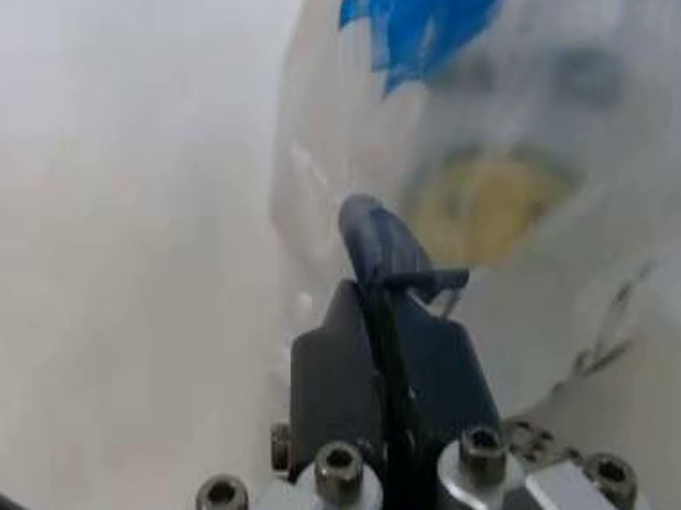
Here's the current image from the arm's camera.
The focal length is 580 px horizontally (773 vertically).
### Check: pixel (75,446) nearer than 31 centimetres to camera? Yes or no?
no

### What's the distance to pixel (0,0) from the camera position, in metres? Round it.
roughly 0.61 metres

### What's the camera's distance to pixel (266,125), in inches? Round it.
roughly 19 inches

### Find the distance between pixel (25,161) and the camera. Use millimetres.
roughly 633 millimetres

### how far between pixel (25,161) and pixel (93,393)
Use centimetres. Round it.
roughly 21 centimetres

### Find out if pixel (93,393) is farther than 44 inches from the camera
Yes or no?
no

